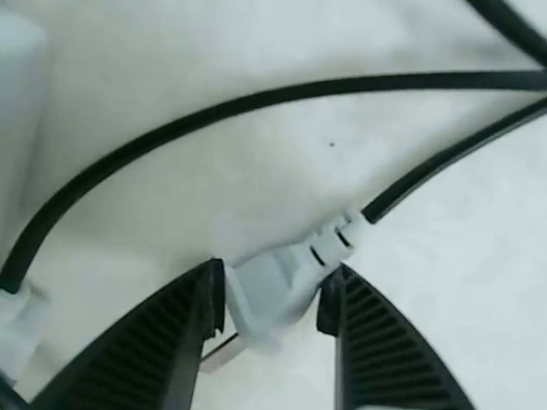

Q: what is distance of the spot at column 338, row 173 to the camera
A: 12.3 cm from the camera.
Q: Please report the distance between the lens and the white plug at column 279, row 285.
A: 12.9 cm.
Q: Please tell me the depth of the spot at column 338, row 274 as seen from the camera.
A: Maybe 12.5 cm.
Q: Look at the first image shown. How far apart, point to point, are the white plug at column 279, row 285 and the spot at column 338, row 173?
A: They're about 3.4 cm apart.
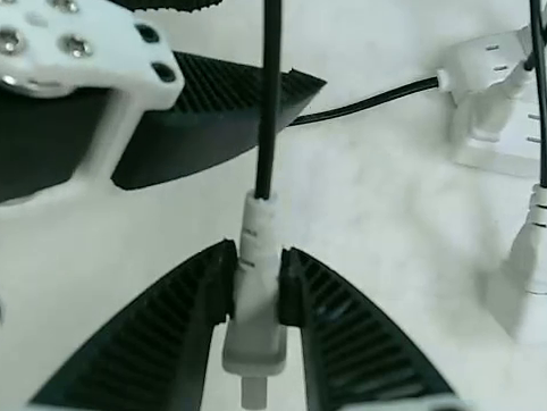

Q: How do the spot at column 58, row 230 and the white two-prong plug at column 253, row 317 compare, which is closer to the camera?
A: It's the white two-prong plug at column 253, row 317.
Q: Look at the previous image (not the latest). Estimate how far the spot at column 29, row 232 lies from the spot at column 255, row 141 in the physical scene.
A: The distance is about 6.4 cm.
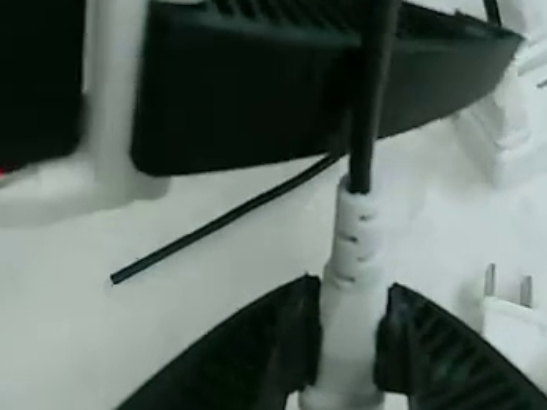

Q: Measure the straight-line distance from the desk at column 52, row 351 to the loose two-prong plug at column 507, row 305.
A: 15.2 cm
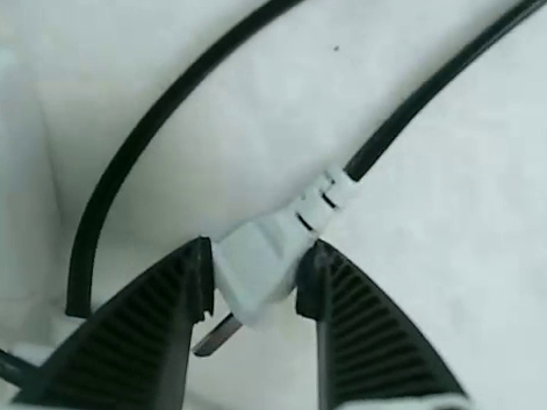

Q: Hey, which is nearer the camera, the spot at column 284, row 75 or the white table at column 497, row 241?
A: Going with the spot at column 284, row 75.
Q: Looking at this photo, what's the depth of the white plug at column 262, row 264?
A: That's 12.5 cm.
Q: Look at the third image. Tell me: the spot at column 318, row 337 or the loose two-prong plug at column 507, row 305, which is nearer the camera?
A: It looks like the spot at column 318, row 337 is nearer.
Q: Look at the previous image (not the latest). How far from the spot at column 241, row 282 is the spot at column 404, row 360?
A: Around 13.4 cm, point to point.
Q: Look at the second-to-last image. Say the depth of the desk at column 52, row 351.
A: 25.1 cm, roughly.
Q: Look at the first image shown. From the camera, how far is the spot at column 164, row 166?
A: 12.1 cm from the camera.
